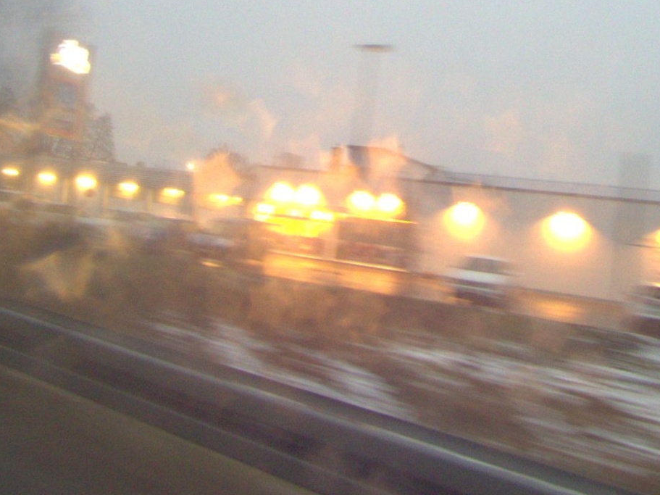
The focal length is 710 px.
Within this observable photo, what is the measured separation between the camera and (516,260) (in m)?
33.5

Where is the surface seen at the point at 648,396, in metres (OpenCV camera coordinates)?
(6.64, 2.99, 14.46)

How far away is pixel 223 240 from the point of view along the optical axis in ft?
90.1

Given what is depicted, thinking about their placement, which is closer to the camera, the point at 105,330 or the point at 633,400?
the point at 105,330

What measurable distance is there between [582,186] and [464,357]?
18.6 m

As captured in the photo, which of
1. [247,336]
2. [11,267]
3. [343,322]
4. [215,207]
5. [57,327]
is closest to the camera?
[57,327]

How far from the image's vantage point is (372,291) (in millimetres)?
23823

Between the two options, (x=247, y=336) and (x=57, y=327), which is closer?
(x=57, y=327)

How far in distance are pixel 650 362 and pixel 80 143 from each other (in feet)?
79.7

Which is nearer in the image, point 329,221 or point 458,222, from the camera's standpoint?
point 458,222

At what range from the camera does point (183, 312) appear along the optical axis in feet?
59.0

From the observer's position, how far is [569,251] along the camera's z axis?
32.3 metres

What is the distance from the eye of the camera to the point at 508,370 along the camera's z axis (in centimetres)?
1553

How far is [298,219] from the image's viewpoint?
39.7 m

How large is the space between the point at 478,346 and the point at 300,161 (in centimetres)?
2856

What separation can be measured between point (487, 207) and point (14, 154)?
24704 millimetres

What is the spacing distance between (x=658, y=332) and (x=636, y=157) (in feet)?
18.1

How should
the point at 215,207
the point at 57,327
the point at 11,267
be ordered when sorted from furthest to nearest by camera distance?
the point at 215,207 → the point at 11,267 → the point at 57,327

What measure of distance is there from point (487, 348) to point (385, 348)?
2927 millimetres

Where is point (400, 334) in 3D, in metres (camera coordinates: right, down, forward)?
(1.70, 1.97, 16.89)

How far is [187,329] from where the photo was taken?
16.2 meters

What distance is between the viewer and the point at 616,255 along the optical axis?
3128 cm

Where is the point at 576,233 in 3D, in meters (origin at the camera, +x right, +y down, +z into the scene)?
(11.43, -0.63, 32.20)
